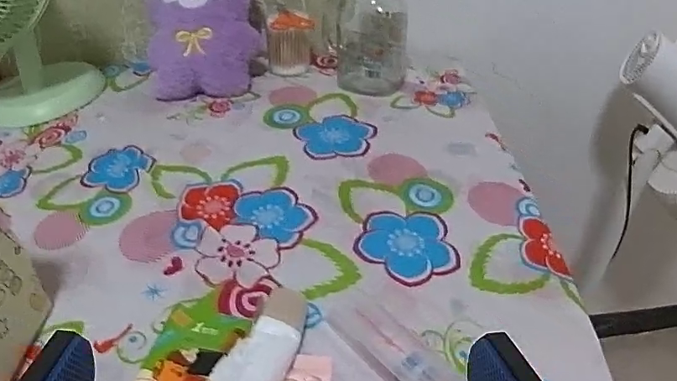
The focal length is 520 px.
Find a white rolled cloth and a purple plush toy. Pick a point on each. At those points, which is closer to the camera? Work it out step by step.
White rolled cloth: pixel (263, 366), depth ≈ 26.9 cm
Purple plush toy: pixel (205, 17), depth ≈ 57.8 cm
Compare the depths: 26.9 < 57.8
Closer to the camera: white rolled cloth
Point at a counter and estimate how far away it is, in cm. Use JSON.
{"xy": [393, 159], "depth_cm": 47.9}
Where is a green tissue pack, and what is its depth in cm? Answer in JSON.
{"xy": [184, 366], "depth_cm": 27.5}
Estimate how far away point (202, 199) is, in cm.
44.6
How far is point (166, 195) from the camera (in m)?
0.442
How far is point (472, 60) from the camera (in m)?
0.706
